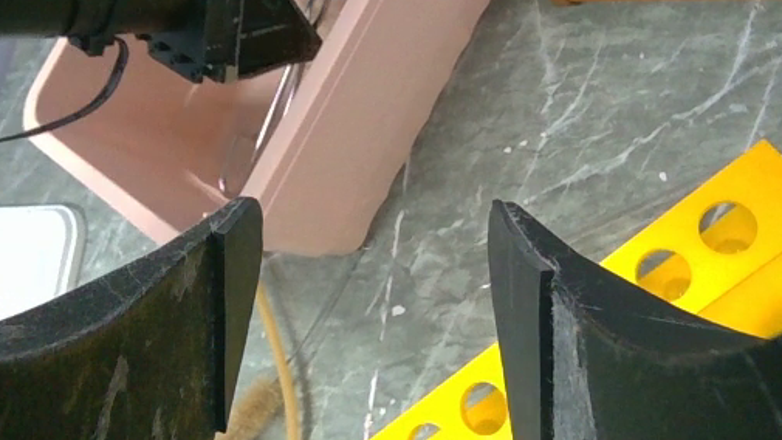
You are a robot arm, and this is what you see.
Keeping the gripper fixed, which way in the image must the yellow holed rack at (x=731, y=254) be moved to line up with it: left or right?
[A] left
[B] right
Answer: A
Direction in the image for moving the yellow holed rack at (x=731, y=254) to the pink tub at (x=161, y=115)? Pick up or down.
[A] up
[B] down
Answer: A
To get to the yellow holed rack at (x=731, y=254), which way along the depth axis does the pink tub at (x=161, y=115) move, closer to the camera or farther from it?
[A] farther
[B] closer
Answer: B
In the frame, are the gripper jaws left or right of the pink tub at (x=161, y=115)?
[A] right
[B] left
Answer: A
